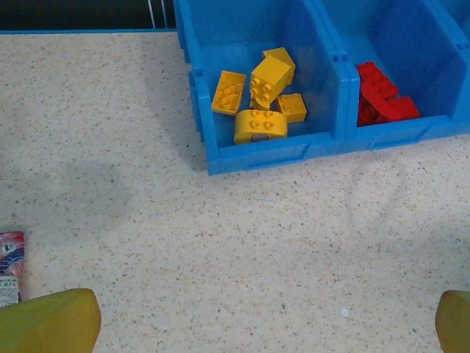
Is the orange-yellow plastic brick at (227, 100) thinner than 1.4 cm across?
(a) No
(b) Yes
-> (a)
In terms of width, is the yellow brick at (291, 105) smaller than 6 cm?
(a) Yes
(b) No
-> (a)
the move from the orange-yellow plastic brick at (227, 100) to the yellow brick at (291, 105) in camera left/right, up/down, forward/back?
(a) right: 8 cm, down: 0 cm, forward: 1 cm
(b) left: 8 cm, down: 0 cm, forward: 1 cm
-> (a)
